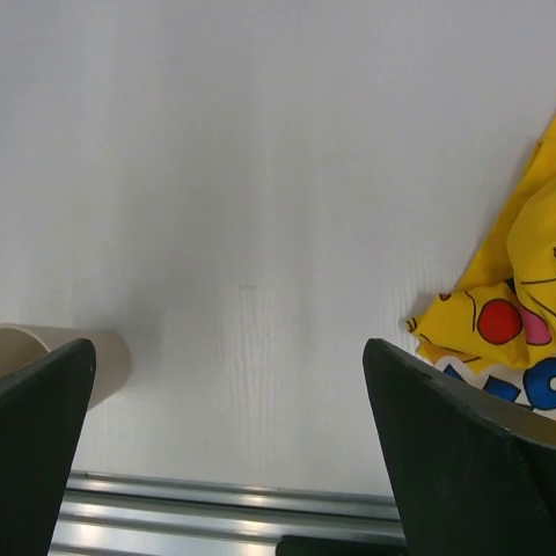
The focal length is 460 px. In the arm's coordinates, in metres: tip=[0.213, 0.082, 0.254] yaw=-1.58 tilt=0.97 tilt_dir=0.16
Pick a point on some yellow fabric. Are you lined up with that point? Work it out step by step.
Yellow fabric: pixel (546, 243)
Going straight down, the gripper lands at: (295, 328)
Gap right in the image ≈ 0.169 m
Gap up in the image ≈ 0.058 m
Image right, in the arm's axes = (cos(yaw), sin(yaw)) = (cos(-1.58), sin(-1.58)) = (-0.009, -1.000)
Image up, in the arm's axes = (-sin(yaw), cos(yaw)) = (1.000, -0.009)
Move = gap right × image right + gap up × image up = 0.169 × (-0.009, -1.000) + 0.058 × (1.000, -0.009) = (0.056, -0.170) m
Target = tip + move = (0.213, 0.082) + (0.056, -0.170) = (0.269, -0.088) m
Distance to move = √(0.056² + (-0.170)²) = 0.179 m
Lined up (within 0.02 m)? 0.179 ≥ 0.02, so no
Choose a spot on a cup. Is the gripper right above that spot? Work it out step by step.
Cup: pixel (2, 348)
Going straight down, the gripper lands at: (295, 328)
Gap right in the image ≈ -0.212 m
Gap up in the image ≈ -0.017 m
Image right, in the arm's axes = (cos(yaw), sin(yaw)) = (cos(-1.58), sin(-1.58)) = (-0.009, -1.000)
Image up, in the arm's axes = (-sin(yaw), cos(yaw)) = (1.000, -0.009)
Move = gap right × image right + gap up × image up = -0.212 × (-0.009, -1.000) + (-0.017) × (1.000, -0.009) = (-0.015, 0.212) m
Target = tip + move = (0.213, 0.082) + (-0.015, 0.212) = (0.198, 0.294) m
Distance to move = √((-0.015)² + 0.212²) = 0.213 m
Lined up (within 0.02 m)? 0.213 ≥ 0.02, so no
